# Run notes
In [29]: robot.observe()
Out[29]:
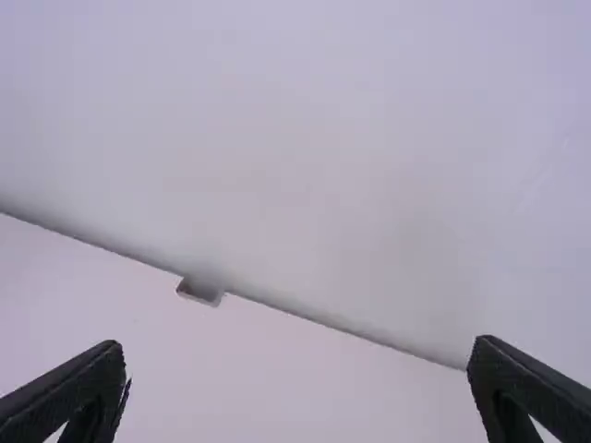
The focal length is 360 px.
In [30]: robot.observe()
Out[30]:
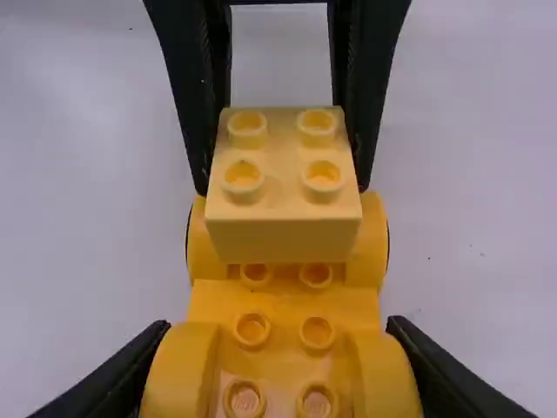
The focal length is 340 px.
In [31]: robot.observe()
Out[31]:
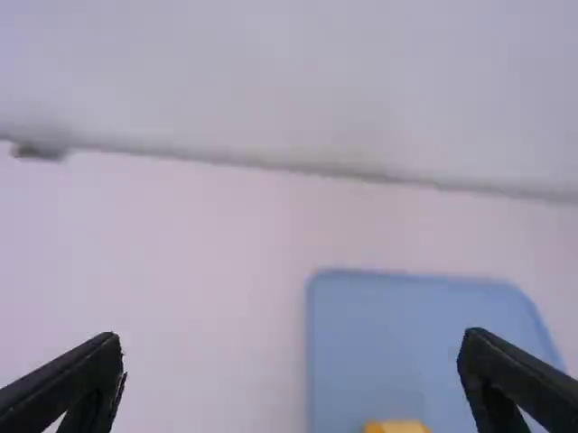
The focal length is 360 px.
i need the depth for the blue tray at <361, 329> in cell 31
The camera is 365 millimetres from the blue tray at <361, 329> in cell 31.
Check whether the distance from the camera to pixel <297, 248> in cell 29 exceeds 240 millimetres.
Yes
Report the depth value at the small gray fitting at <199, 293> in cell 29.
Estimated at 535 millimetres.
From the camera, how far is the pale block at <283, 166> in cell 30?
About 77 millimetres from the camera.
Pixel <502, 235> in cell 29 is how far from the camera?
Roughly 385 millimetres from the viewpoint.
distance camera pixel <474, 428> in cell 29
Estimated at 450 millimetres.
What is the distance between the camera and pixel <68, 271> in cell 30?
It's about 119 millimetres away.
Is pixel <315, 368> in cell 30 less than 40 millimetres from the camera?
No
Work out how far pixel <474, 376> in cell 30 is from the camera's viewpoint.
62 millimetres from the camera.
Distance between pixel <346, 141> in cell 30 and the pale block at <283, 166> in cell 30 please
I get 17 millimetres.
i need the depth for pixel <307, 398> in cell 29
Estimated at 439 millimetres.
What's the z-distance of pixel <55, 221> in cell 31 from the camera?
Roughly 403 millimetres from the viewpoint.
